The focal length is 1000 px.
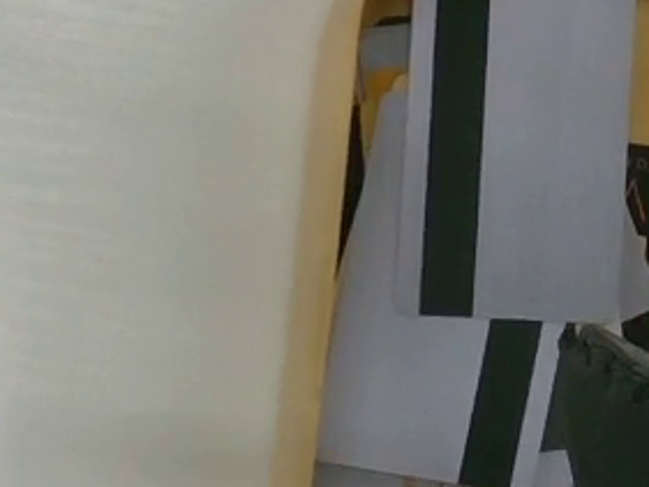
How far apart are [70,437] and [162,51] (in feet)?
0.301

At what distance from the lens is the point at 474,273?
9.22 inches

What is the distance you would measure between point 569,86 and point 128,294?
11.4cm

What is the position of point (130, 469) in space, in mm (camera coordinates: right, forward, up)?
(-46, 233, -53)

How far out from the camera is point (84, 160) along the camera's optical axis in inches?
8.91

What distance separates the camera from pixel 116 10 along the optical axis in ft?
0.740

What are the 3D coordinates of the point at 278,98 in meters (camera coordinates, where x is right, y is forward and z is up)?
(-0.011, 0.234, 0.034)

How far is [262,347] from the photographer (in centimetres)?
23.7

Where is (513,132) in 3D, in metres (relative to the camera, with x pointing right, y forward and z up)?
(0.044, 0.235, 0.026)

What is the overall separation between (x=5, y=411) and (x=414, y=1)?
0.433 feet

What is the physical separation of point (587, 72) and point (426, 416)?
0.294 feet

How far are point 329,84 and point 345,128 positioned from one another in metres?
0.014

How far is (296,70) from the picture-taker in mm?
235

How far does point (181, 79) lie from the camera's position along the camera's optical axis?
0.753 ft

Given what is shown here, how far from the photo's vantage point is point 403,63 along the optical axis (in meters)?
0.231

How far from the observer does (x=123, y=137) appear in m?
0.228

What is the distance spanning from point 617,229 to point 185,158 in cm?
10.4

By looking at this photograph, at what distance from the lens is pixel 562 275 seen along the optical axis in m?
0.239
